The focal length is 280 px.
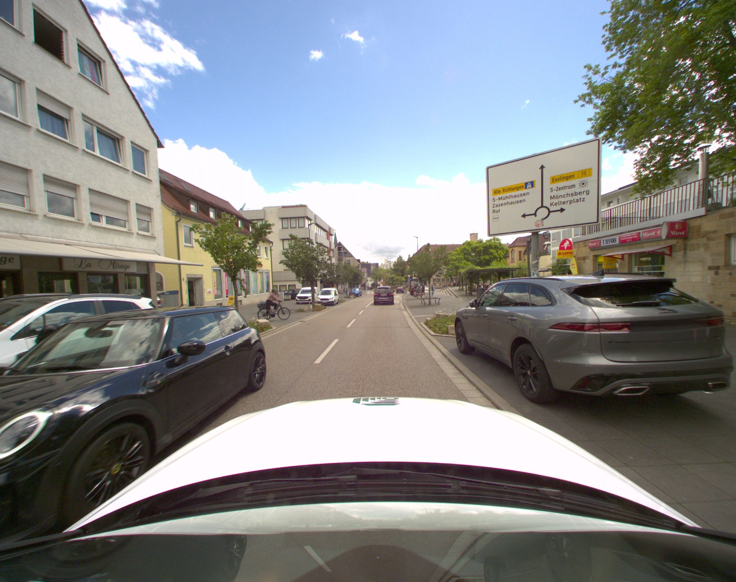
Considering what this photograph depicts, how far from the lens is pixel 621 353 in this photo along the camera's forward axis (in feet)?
9.47

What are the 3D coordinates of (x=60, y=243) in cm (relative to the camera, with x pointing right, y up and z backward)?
(-1011, 155, -944)

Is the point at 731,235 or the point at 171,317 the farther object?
the point at 731,235

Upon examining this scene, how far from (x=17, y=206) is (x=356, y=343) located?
11254 millimetres

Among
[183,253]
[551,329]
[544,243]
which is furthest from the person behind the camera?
[544,243]

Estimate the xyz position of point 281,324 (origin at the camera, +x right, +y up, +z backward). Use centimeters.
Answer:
(-410, -160, -1356)

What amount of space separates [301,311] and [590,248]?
17351 millimetres

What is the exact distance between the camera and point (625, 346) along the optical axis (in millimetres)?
2864

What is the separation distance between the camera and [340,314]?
17.8 meters

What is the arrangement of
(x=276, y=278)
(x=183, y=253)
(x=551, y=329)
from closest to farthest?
1. (x=551, y=329)
2. (x=183, y=253)
3. (x=276, y=278)

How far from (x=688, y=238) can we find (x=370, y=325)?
1108 cm

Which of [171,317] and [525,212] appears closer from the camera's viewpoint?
[171,317]

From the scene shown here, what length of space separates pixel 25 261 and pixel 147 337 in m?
9.27

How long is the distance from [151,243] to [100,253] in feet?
13.2

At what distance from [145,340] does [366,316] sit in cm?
1227

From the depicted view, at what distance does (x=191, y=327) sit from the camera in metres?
3.95

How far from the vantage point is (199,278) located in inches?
910

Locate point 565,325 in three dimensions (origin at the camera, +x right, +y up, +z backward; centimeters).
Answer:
(225, -39, -317)

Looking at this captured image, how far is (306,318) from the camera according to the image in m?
16.4

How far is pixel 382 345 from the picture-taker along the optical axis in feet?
25.8

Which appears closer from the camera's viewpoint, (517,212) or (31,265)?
(517,212)

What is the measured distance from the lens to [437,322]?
35.6 ft

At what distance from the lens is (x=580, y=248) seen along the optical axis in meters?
14.3
